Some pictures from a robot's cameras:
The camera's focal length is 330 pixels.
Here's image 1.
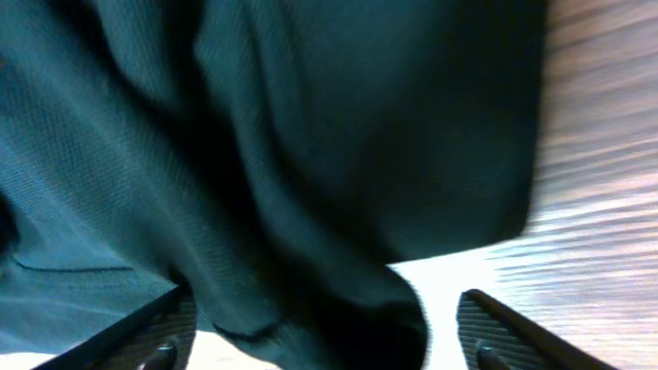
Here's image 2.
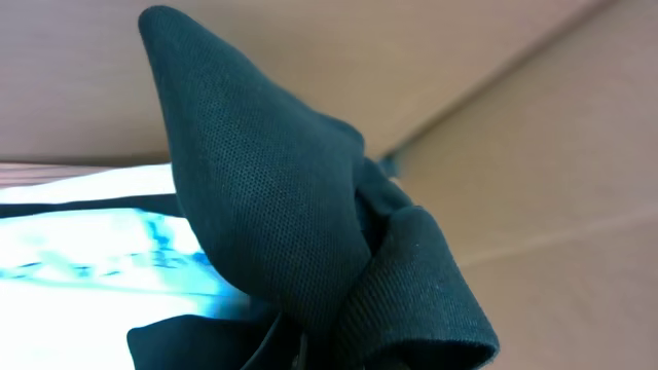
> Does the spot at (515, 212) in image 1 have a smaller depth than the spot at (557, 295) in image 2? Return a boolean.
true
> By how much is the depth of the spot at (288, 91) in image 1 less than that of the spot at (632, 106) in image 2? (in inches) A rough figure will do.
10
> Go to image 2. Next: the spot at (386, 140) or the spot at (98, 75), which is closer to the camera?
spot at (98, 75)
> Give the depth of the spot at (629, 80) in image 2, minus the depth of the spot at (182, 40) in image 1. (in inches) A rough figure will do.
10
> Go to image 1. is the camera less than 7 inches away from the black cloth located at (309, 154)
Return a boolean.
true
